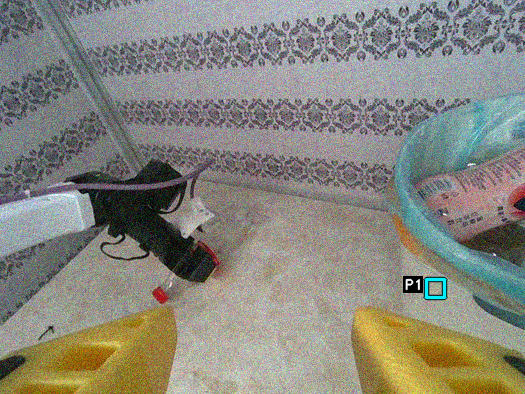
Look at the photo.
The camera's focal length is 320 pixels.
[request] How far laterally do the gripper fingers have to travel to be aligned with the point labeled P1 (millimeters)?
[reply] 150 right
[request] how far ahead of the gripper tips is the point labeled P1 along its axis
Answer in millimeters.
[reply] 148
